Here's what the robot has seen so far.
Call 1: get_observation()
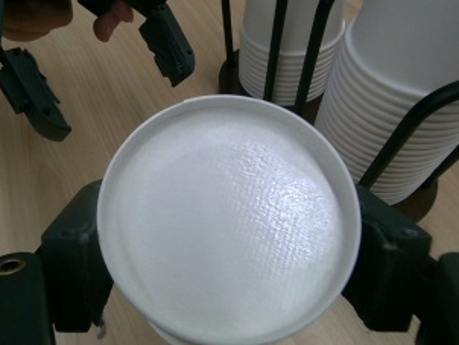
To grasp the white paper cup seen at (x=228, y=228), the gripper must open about 5.7 cm.
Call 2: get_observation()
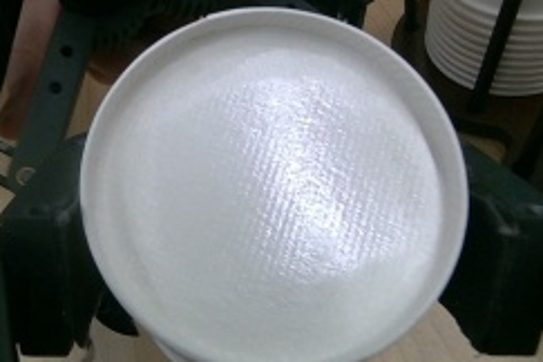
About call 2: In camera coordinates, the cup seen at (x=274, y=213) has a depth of 7.3 cm.
